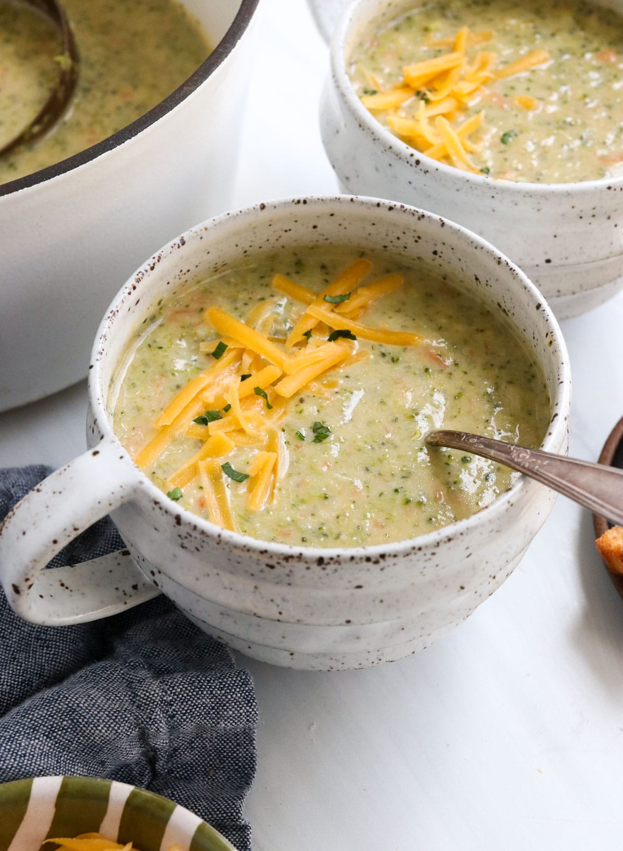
Give me the range from the camera to the creamy green soup at (348, 404).
A. 39 centimeters B. 22 centimeters C. 12 centimeters
Answer: A
Give me the range from the camera to the speckled glaze rim at (330, 552).
A. 33 centimeters B. 19 centimeters
Answer: A
Give me the range from the camera to the point at (352, 318).
A. 23 centimeters B. 41 centimeters
Answer: B
Give me the range from the camera to the point at (499, 403).
A. 23 centimeters B. 39 centimeters
Answer: B
Give me the range from the camera to the point at (65, 287).
A. 42 centimeters B. 68 centimeters
Answer: A
Give me the range from the camera to the point at (264, 516).
A. 12 centimeters B. 36 centimeters C. 21 centimeters D. 7 centimeters
Answer: B
